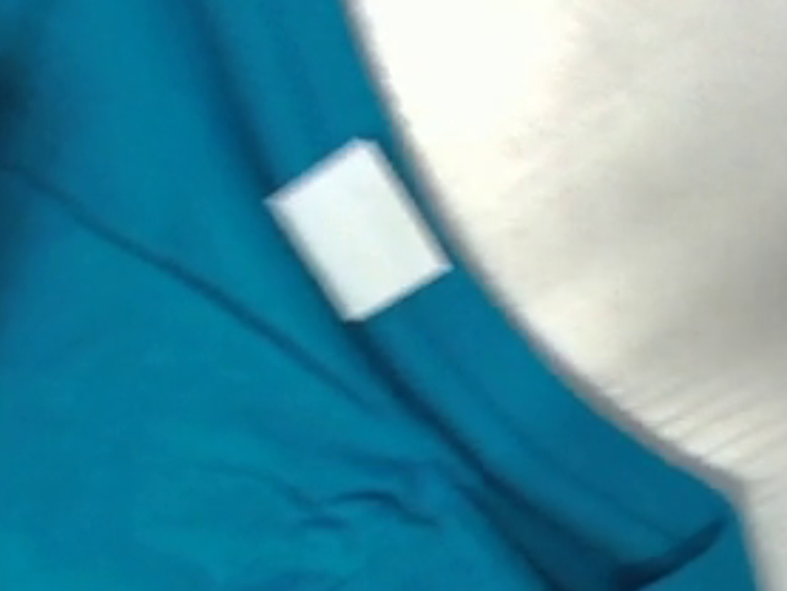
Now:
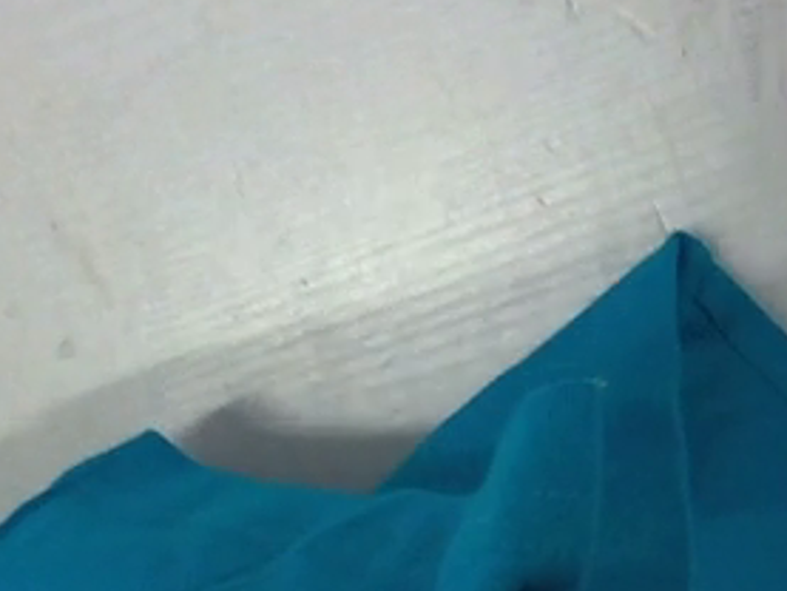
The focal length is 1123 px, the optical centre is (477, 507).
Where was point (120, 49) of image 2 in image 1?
out of view
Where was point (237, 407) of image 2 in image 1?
out of view
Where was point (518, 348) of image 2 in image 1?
out of view
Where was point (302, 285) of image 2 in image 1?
out of view
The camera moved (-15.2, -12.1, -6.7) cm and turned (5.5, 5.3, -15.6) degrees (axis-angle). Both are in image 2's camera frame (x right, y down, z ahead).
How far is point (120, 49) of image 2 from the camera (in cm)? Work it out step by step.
Same point in image 1: out of view, so can't triangulate
Depth by eye ≈ 25.7 cm
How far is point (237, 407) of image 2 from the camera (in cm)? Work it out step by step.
Same point in image 1: out of view, so can't triangulate
Depth by eye ≈ 27.5 cm
